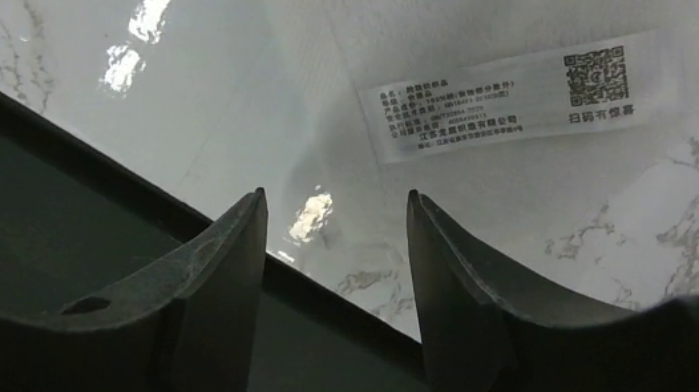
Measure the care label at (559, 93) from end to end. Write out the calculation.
Actual span: about 9.6 cm
Edge pixels: (370, 130), (678, 71)
Span in the image = sqrt((678 - 370)^2 + (130 - 71)^2) = 314 px
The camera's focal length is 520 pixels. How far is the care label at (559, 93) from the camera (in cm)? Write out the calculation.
Distance from the camera = focal length * actual span / span in the image = 520 * 9.6 / 314 = 15.9 cm
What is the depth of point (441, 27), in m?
0.156
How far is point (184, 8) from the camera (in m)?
0.157
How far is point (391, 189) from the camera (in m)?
0.173
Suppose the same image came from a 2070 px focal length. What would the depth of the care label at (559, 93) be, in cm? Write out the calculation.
Distance from the camera = focal length * actual span / span in the image = 2070 * 9.6 / 314 = 63.3 cm
